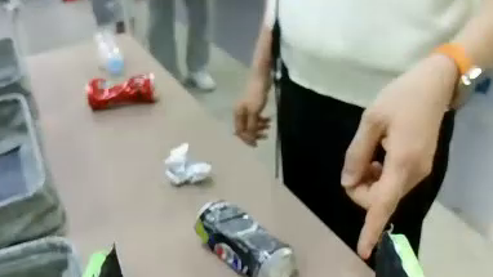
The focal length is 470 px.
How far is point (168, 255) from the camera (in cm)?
52.2
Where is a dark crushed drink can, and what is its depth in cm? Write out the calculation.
Position in the image: (230, 232)
Edge pixels: (228, 265), (259, 226)
Size in pixels = √((259 - 228)² + (265 - 226)²) = 50 px
True size ≈ 5.4 cm
Distance from the camera = focal length × true size / size in pixels = 470 × 5.4 / 50 = 50.8 cm
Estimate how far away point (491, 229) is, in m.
1.658
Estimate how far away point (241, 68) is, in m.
3.184
